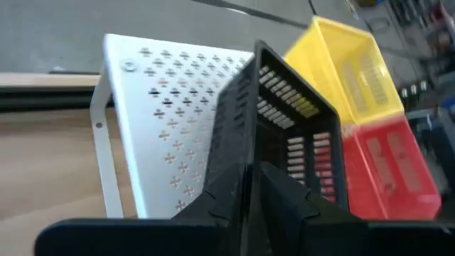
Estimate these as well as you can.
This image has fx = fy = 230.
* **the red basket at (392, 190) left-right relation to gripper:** Right
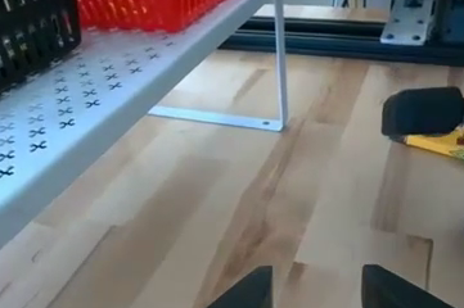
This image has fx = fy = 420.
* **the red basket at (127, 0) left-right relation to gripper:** Left
